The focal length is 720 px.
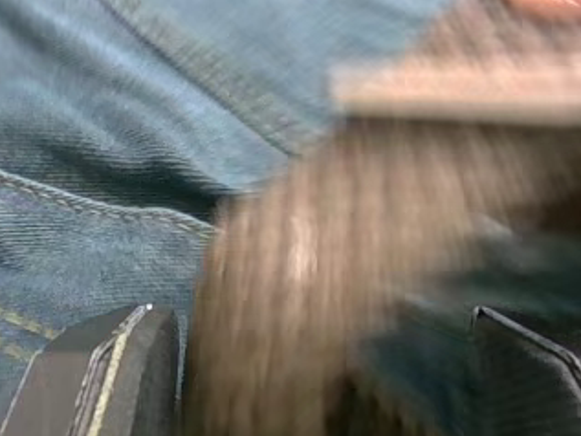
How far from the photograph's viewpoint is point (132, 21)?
0.220 meters

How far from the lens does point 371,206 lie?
8.6 centimetres

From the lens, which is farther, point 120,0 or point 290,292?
point 120,0

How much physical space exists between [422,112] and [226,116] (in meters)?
0.116

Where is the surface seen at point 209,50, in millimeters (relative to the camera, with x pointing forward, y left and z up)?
(219, 24, 49)

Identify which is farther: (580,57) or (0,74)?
(0,74)

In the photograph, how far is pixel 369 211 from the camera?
0.087 meters

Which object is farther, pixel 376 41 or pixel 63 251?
pixel 376 41

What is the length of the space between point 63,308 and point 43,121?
61 mm

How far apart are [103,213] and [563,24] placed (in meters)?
0.102

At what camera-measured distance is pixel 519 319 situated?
0.090 m

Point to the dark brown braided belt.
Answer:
(306, 321)

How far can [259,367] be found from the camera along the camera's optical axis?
84 mm

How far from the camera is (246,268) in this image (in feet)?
0.293

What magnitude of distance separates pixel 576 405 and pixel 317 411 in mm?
30

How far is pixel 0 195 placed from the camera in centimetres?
15.8

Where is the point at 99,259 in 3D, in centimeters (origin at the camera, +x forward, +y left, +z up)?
(14.8, 4.0, -0.9)

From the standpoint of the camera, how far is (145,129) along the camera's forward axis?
0.184 meters
